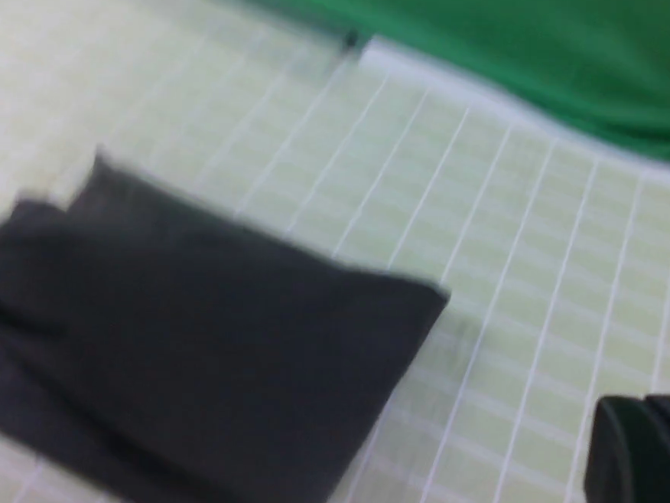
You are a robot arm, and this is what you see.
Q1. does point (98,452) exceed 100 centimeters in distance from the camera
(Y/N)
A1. N

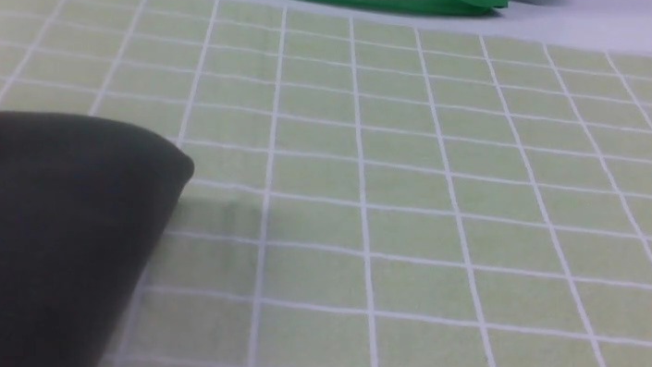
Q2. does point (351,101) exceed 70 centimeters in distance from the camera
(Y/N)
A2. N

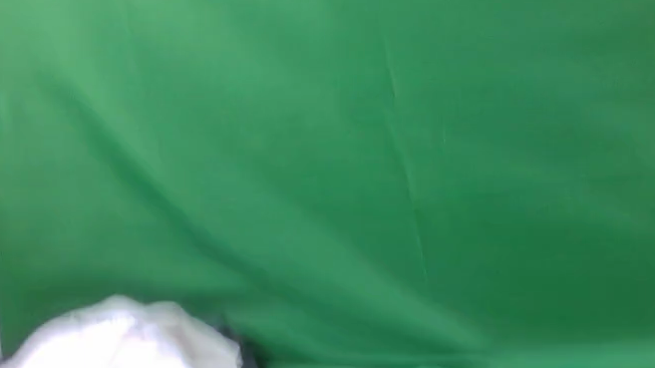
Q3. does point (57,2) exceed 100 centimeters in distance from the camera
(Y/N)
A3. N

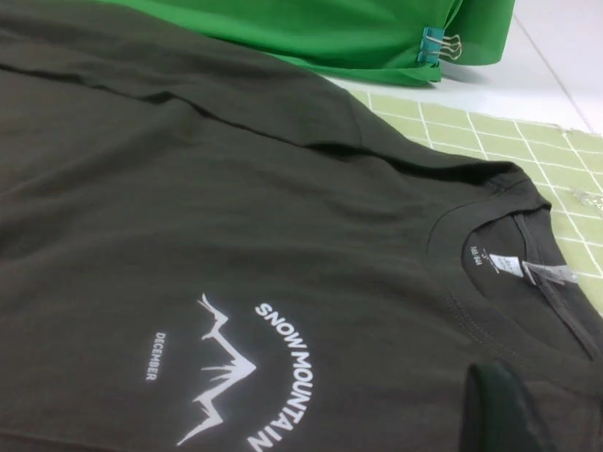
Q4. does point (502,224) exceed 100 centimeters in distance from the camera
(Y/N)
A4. N

